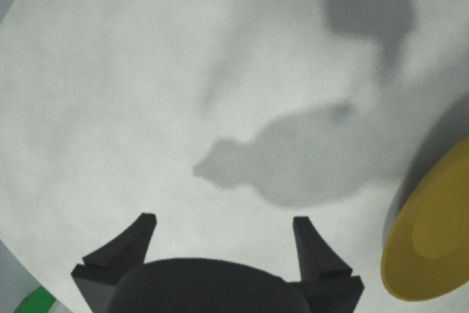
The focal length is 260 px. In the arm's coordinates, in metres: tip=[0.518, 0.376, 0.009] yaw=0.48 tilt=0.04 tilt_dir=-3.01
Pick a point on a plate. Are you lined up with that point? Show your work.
Plate: at (458, 216)
Where the gripper would land: (231, 181)
Gap right in the picture ≈ 0.169 m
Gap up in the picture ≈ -0.030 m
Picture right, in the arm's axes = (cos(yaw), sin(yaw)) = (cos(0.48), sin(0.48)) = (0.887, 0.462)
Picture up, in the arm's axes = (-sin(yaw), cos(yaw)) = (-0.462, 0.887)
Move = gap right × picture right + gap up × picture up = 0.169 × (0.887, 0.462) + (-0.030) × (-0.462, 0.887) = (0.164, 0.051) m
Goal = tip + move = (0.518, 0.376) + (0.164, 0.051) = (0.682, 0.427) m
Length of the move = √(0.164² + 0.051²) = 0.172 m
Lined up (within 0.02 m)? 0.172 ≥ 0.02, so no
